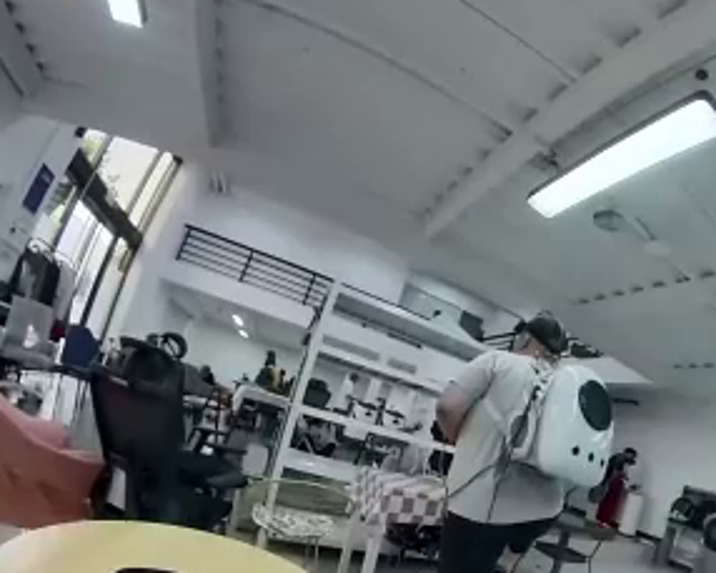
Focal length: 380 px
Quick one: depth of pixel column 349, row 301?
2.791 meters

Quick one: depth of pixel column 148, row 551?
0.590 meters

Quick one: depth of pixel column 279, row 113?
2.858 meters

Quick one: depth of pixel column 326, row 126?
2.823 meters

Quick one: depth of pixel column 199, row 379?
3.755 meters

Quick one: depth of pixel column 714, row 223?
1.845 meters

